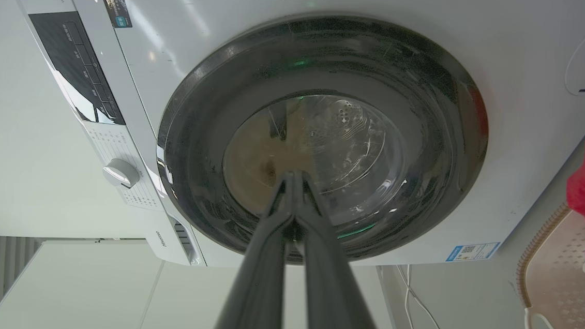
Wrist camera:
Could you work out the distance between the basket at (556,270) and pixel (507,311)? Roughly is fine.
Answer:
It's about 27 centimetres.
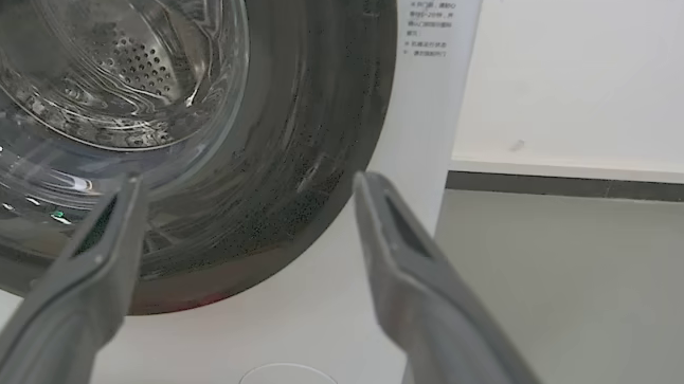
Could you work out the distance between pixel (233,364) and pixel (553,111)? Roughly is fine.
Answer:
It's about 76 centimetres.
